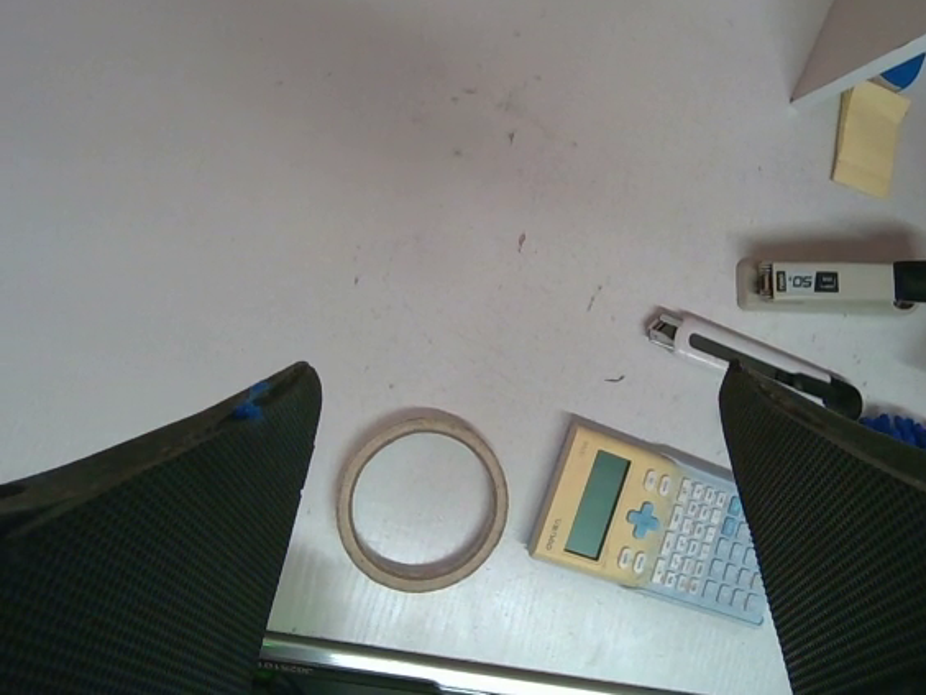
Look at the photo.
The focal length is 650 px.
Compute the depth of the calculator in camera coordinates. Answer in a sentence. Relative to the camera, the calculator sits at a depth of 0.375 metres.
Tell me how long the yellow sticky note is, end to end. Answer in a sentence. Taking its longest dimension, the yellow sticky note measures about 0.075 metres.
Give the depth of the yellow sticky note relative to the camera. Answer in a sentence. The photo places the yellow sticky note at a depth of 0.459 metres.
